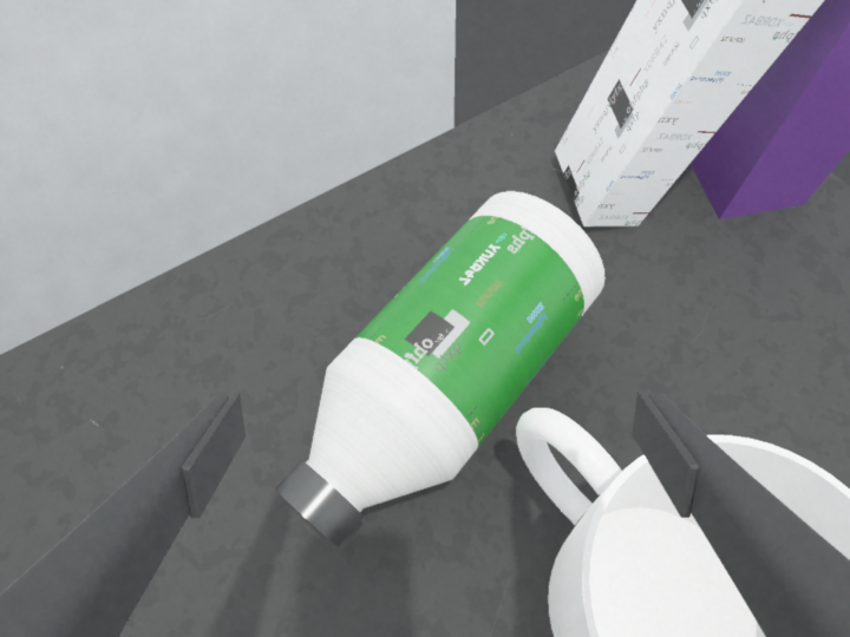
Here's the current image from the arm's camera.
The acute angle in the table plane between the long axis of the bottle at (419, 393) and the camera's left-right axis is 50°.
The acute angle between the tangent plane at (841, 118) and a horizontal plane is 90°.
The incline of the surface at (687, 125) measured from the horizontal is 90°.
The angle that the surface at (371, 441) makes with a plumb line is 55°.
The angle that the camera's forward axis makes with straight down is 28°.
